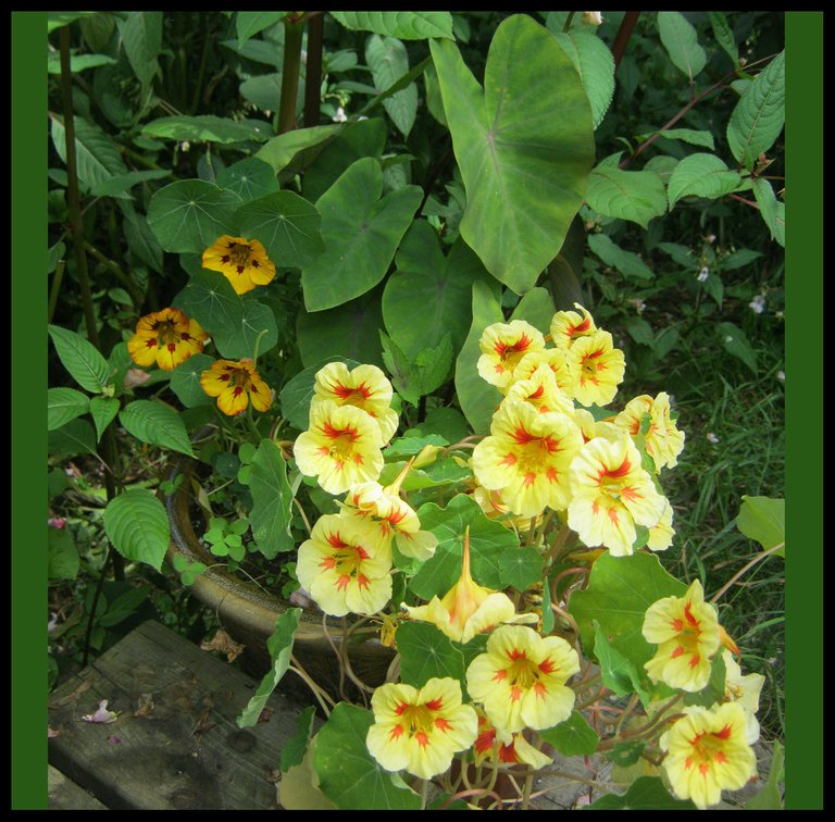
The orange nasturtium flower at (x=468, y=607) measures 6.1cm across.
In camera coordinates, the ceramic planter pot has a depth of 83.4cm.
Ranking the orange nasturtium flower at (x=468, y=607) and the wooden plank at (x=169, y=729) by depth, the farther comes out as the wooden plank.
